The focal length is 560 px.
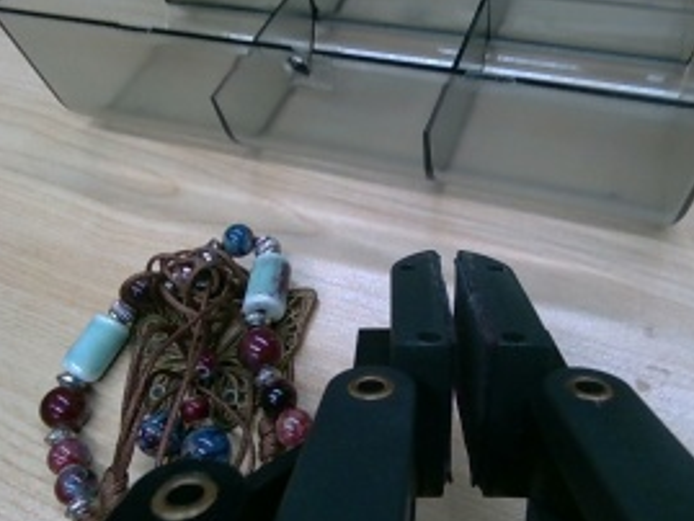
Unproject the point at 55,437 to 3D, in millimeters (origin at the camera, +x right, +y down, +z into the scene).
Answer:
(-64, 39, 128)

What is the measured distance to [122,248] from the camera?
16.4 centimetres

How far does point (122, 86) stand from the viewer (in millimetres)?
166

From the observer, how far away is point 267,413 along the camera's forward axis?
12.2 centimetres

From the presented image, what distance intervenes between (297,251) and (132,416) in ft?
0.192

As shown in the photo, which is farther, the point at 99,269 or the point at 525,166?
the point at 99,269

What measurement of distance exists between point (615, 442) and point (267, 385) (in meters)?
0.080

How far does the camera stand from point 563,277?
0.135 meters

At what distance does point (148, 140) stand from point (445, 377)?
14.9cm

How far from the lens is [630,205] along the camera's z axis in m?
0.131

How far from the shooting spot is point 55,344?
0.150 metres

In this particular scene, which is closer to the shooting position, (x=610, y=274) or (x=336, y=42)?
(x=610, y=274)

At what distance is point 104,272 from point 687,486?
14.9 centimetres

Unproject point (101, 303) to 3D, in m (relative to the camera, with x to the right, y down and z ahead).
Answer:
(-0.064, 0.011, 0.155)

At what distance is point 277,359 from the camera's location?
0.413ft

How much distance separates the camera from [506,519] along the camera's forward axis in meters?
0.107

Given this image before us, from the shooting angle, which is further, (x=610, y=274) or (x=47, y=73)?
(x=47, y=73)

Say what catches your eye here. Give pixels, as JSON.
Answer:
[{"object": "smoky clear compartment box", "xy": [460, 86]}, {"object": "beaded bracelet", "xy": [181, 377]}]
